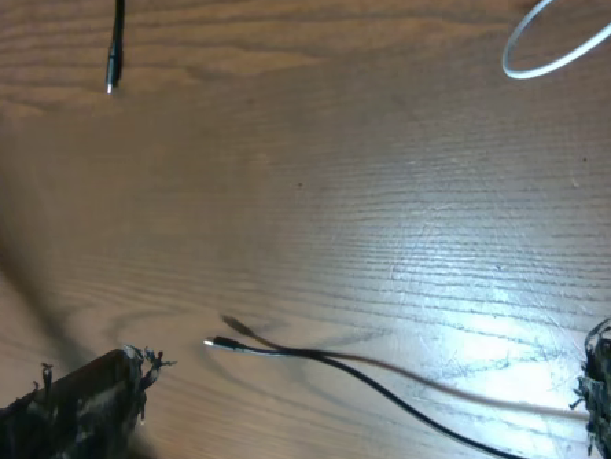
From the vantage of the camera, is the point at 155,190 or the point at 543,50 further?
the point at 155,190

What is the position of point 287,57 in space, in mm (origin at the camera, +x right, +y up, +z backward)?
(-10, 106, -276)

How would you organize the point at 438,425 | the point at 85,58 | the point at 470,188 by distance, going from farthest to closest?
the point at 85,58
the point at 438,425
the point at 470,188

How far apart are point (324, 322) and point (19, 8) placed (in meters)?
0.346

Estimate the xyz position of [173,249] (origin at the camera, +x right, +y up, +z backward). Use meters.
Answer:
(-0.106, -0.016, -0.377)

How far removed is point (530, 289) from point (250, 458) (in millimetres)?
303

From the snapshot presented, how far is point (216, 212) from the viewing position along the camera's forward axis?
34.2 cm

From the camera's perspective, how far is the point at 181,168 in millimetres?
345

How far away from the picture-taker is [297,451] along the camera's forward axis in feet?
1.251

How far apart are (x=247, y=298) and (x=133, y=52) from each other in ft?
0.652

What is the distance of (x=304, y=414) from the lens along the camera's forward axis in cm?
36.3

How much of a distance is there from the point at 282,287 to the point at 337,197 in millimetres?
87

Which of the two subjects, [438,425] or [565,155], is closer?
[565,155]

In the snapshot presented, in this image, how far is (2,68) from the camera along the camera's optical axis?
1.347 ft

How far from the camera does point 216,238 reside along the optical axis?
350 millimetres

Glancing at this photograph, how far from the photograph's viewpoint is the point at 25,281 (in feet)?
1.646

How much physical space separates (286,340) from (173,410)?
177mm

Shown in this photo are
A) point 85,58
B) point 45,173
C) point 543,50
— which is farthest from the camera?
point 45,173

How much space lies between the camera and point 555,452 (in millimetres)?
266

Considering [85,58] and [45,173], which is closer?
[85,58]

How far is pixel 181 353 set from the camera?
41.3 cm

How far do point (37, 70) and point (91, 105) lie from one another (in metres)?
0.063

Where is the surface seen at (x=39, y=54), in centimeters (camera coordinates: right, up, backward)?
(-21.5, 14.2, -38.3)
